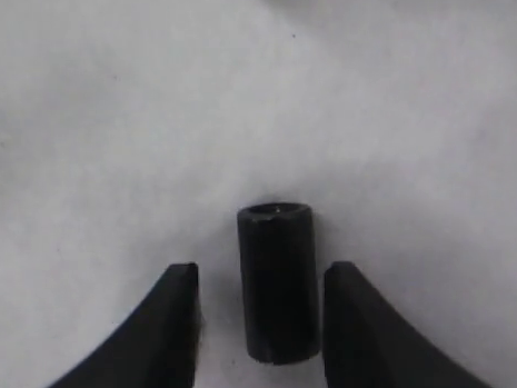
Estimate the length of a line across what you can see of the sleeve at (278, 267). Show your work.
Actual size ~ 3.7 cm
Endpoints: (273, 202), (286, 364)
Apparent size = sqrt((286 - 273)**2 + (364 - 202)**2) = 163 px
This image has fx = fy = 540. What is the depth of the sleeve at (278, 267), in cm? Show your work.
Distance from the camera = focal length * actual size / apparent size = 540 * 3.7 / 163 = 12.3 cm
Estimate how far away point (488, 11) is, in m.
0.136
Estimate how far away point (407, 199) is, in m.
0.140
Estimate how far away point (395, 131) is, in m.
0.138
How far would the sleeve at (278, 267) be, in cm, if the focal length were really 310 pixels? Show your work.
Distance from the camera = focal length * actual size / apparent size = 310 * 3.7 / 163 = 7.0 cm
